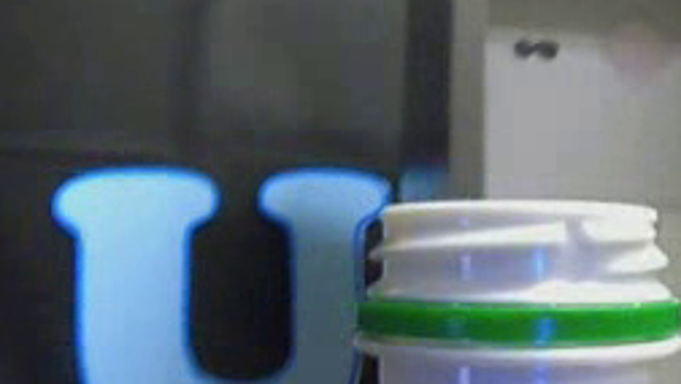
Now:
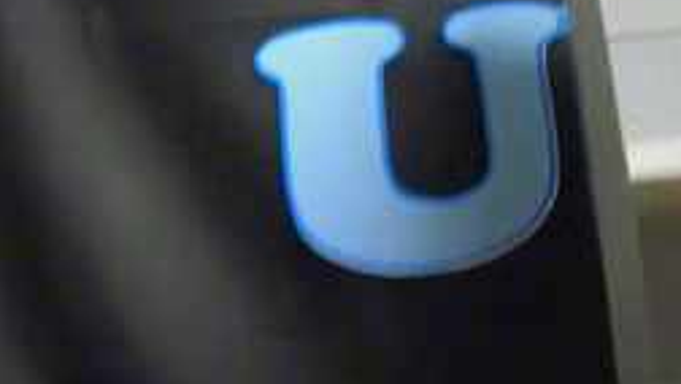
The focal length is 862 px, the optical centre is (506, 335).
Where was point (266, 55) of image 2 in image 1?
[66, 198]
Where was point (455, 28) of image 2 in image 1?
[272, 194]
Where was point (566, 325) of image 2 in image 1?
out of view
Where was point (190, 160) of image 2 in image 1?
out of view
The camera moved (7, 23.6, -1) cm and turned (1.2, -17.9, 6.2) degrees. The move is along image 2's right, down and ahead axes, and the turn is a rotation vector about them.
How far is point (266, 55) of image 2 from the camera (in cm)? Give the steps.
Match in image 1: (66, 198)
Lens distortion: too large to triangulate
Estimated depth ≈ 84.8 cm
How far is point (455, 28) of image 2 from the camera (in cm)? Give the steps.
Match in image 1: (272, 194)
Lens distortion: too large to triangulate
Estimated depth ≈ 84.4 cm
